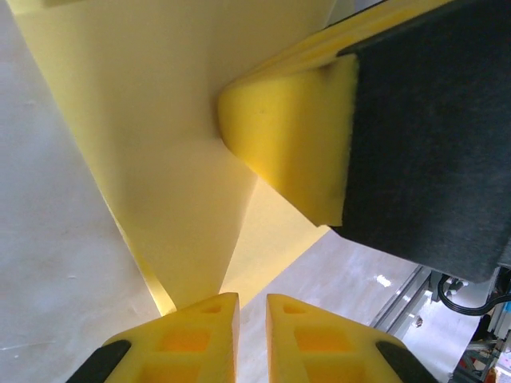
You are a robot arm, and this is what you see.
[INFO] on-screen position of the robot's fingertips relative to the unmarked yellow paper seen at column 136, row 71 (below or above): below
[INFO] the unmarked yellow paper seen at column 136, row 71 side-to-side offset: 2.5 cm to the left
